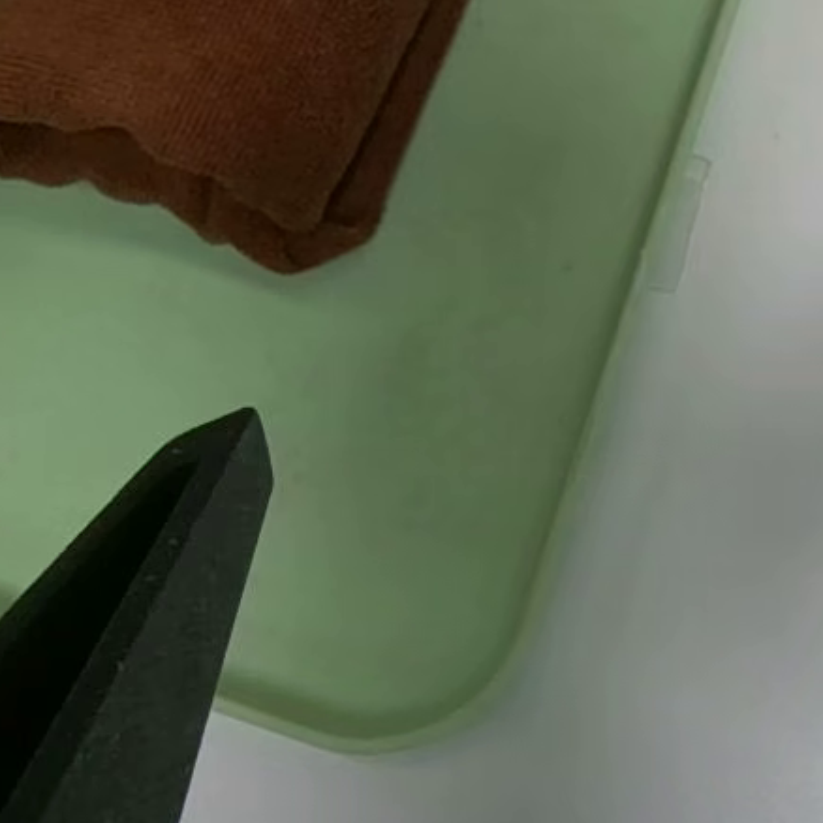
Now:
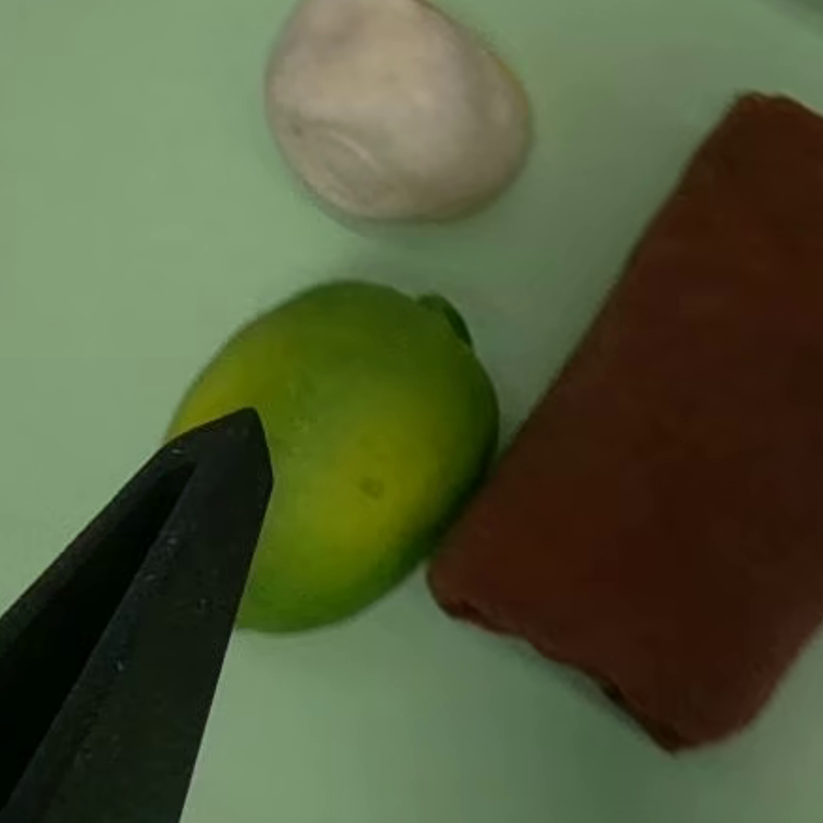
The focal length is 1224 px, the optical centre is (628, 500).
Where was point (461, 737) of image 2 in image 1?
[76, 338]
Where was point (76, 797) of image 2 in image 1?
on the gripper
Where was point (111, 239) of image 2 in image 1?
out of view
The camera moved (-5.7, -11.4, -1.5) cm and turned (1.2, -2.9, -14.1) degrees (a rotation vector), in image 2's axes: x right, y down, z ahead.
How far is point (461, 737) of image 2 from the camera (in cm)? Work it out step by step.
Match in image 1: (76, 338)
Lens distortion: small
Corrected for the turn = (76, 338) rotated by (-1.2, 2.9, 14.1) degrees = (201, 248)
Disparity in y = 248 - 737 = -489 px
Pixels from centre = 248 - 500 = -252 px
Depth = (focal length * move down - pixels from centre * move ahead) / disparity = (1224 * (-11.4) - (-252) * (-1.5)) / (-489) = (-13953.6 - 378) / (-489) = -14331.6 / (-489) = 29.3 cm
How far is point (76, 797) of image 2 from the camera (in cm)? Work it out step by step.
Match in image 1: it moves with the camera, so can't triangulate
Depth by eye ~ 7.6 cm
